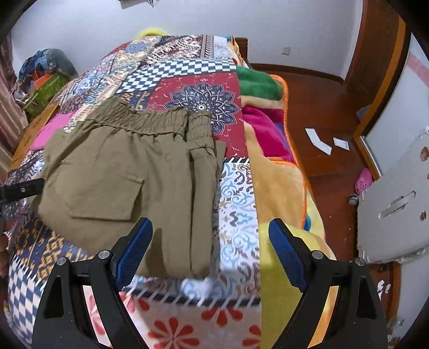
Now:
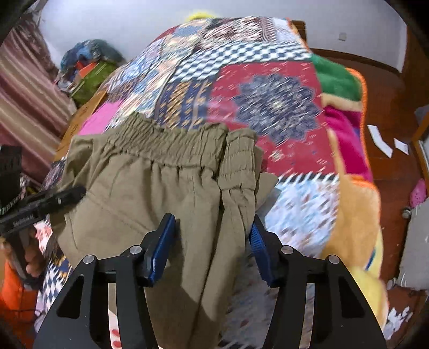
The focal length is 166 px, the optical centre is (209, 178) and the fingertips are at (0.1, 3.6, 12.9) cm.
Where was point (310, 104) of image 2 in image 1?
[230, 104]
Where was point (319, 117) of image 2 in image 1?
[237, 114]
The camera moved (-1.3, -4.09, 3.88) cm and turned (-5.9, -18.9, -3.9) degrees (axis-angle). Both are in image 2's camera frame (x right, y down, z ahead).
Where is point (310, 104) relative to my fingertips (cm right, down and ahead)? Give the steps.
Match in image 1: (230, 104)
Lens distortion: too large to triangulate
Estimated depth ~ 17.5 cm
Right of the camera ~ 13.4 cm
Down from the camera ~ -9.8 cm
From the fingertips = (right, down, depth) - fingertips = (13.4, -9.8, 17.5) - (0.1, 3.6, 12.9) = (13.3, -13.4, 4.6) cm
Would the fingertips close on that exact spot? no
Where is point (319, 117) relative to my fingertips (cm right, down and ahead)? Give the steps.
Match in image 1: (237, 114)
Lens distortion: too large to triangulate
Estimated depth ~ 16.9 cm
Right of the camera ~ 14.2 cm
Down from the camera ~ -7.8 cm
From the fingertips = (right, down, depth) - fingertips = (14.2, -7.8, 16.9) - (0.1, 3.6, 12.9) = (14.1, -11.4, 4.0) cm
Would the fingertips close on that exact spot? no
